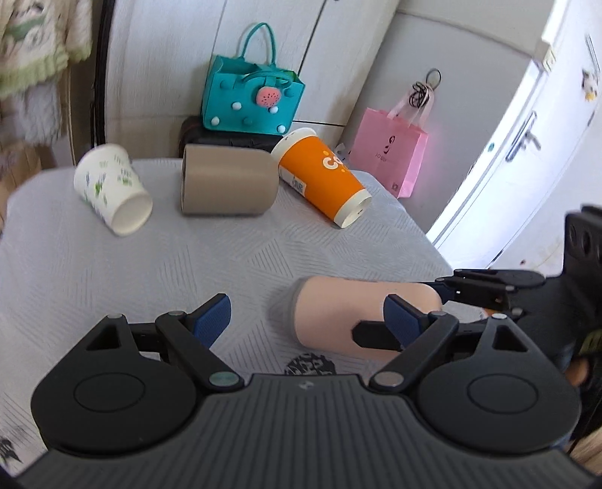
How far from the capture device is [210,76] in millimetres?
693

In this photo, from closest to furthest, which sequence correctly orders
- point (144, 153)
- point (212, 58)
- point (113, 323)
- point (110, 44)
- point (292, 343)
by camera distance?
point (113, 323) < point (292, 343) < point (110, 44) < point (212, 58) < point (144, 153)

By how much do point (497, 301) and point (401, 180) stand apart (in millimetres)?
839

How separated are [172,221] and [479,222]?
3.890ft

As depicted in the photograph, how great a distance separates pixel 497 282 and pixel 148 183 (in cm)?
38.3

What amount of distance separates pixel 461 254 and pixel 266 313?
49.95 inches

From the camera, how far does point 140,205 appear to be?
0.246 meters

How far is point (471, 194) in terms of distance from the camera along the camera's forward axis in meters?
0.877

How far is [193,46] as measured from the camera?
69.9cm

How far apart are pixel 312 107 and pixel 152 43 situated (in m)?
0.704

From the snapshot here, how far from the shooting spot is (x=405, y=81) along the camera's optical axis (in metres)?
0.965

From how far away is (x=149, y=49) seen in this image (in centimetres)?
63.1

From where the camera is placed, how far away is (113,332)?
78 mm

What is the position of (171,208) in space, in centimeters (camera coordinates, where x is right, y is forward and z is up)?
(-15.2, 29.5, 2.8)

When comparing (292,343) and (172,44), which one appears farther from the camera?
(172,44)

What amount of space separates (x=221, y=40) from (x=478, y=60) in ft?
2.797

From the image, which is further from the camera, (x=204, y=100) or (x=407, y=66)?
(x=407, y=66)

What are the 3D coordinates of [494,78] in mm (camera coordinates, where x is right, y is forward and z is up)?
(604, 637, 491)

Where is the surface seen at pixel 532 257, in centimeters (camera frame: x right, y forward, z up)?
(142.1, 131.7, -15.1)

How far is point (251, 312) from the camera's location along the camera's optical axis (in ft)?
0.791

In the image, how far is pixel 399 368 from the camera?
0.063 metres

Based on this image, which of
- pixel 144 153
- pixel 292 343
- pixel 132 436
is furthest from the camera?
pixel 144 153

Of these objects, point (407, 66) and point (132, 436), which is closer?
point (132, 436)
